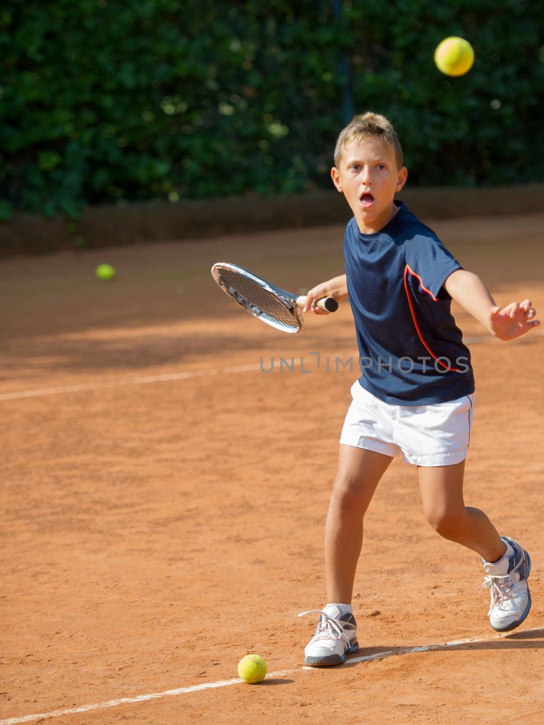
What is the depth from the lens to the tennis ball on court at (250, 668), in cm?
562.5
